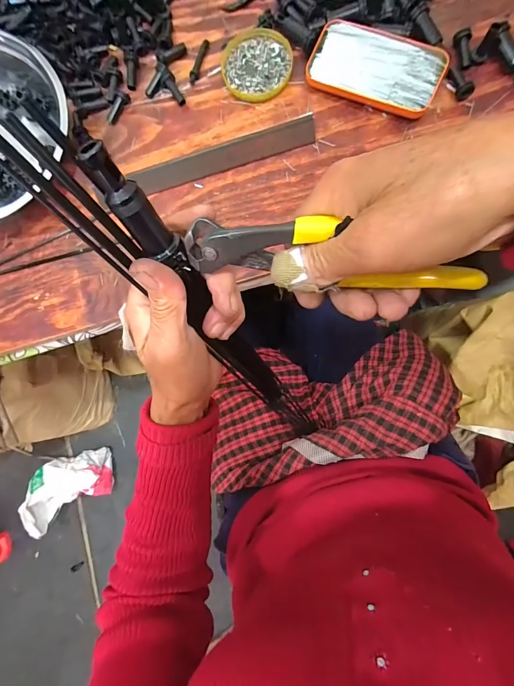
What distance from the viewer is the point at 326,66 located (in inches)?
15.43

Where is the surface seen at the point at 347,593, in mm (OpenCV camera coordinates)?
(61, 168, 228)

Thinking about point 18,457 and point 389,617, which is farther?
point 18,457

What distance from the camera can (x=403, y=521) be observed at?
12.16 inches

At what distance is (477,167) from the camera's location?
0.12 metres

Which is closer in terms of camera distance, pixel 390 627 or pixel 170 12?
pixel 390 627

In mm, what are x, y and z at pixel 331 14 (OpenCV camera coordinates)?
(87, -384, 398)

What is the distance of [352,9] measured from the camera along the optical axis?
391 mm

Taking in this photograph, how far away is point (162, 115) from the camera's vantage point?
1.394 ft

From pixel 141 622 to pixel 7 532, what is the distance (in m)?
1.26

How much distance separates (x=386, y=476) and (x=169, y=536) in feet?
0.81

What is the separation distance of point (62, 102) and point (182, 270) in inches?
13.18

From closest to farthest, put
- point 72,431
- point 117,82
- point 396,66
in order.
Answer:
point 396,66 → point 117,82 → point 72,431

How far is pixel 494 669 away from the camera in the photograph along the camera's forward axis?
15.3cm

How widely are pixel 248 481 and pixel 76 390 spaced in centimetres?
74.5

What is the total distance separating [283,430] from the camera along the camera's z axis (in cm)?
51.4

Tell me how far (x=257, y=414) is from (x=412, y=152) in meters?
0.43

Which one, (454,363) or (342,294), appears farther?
(454,363)

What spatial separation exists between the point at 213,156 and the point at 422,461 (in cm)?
44.6

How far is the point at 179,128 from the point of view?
1.385 ft

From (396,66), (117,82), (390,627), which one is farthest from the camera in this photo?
(117,82)

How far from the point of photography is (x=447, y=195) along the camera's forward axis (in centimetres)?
12.6

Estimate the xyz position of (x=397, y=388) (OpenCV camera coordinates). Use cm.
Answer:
(18.7, 6.0, 45.2)
